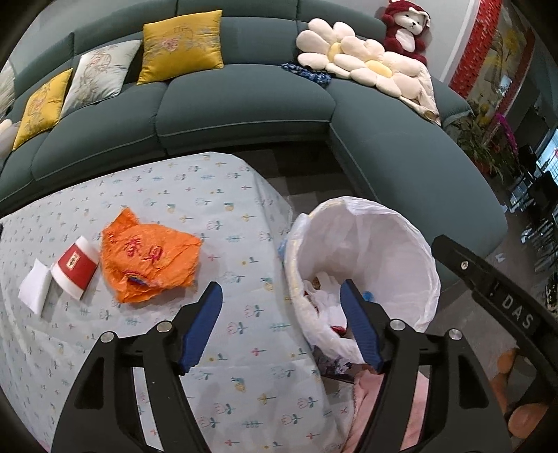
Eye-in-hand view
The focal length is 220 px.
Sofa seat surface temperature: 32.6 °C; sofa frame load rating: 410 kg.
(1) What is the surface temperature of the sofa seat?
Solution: 32.6 °C
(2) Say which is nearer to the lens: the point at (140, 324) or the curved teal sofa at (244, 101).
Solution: point at (140, 324)
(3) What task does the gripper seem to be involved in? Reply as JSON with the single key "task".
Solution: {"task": "clearing items off the table into the lined bin"}
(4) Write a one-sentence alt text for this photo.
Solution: A black gripper reaches over a lined bin beside a table with a patterned cloth, with a long green-grey sofa behind.
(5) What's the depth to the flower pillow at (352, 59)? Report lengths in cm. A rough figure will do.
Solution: 88
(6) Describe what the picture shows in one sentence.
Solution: In a living room, a black two-fingered gripper is held near a bin with a white liner, next to a table holding a crumpled orange item, a red and white cup-like object and a small white item.
